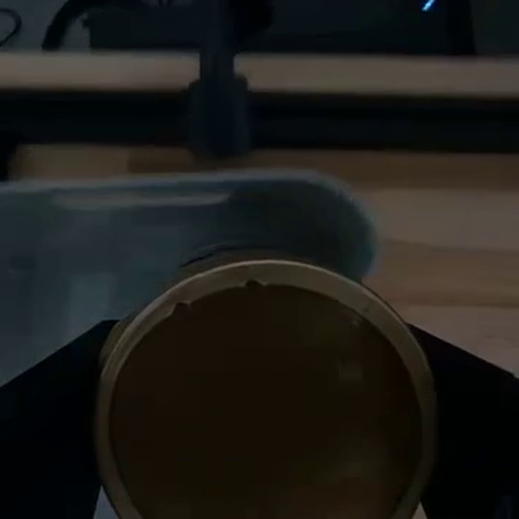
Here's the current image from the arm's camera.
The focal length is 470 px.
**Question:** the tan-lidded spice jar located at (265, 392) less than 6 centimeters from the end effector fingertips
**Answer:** Yep

